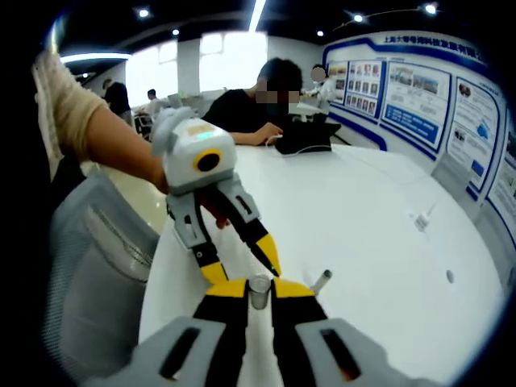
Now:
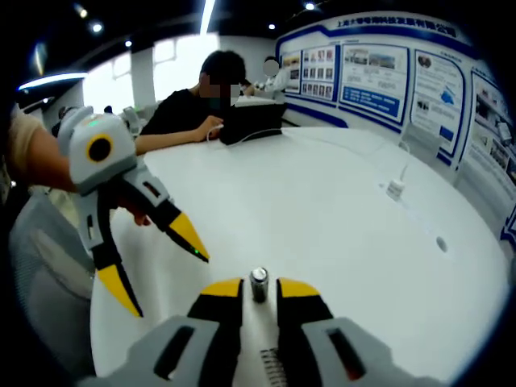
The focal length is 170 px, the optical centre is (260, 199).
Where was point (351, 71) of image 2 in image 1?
[395, 90]
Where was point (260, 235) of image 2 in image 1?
[316, 244]
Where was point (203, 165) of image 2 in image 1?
[263, 172]
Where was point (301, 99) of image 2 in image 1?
[345, 111]
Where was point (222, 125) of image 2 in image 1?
[281, 135]
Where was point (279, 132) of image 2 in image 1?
[329, 149]
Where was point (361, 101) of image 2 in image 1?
[402, 122]
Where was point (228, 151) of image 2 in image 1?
[284, 161]
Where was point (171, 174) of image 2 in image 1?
hidden
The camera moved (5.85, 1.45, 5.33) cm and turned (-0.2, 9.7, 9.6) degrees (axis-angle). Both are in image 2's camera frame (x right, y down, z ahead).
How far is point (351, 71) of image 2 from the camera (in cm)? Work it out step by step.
Match in image 1: (395, 90)
Lens distortion: too large to triangulate
Estimated depth ≈ 169.6 cm
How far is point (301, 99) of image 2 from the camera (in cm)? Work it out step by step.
Match in image 1: (345, 111)
Lens distortion: too large to triangulate
Estimated depth ≈ 307.4 cm
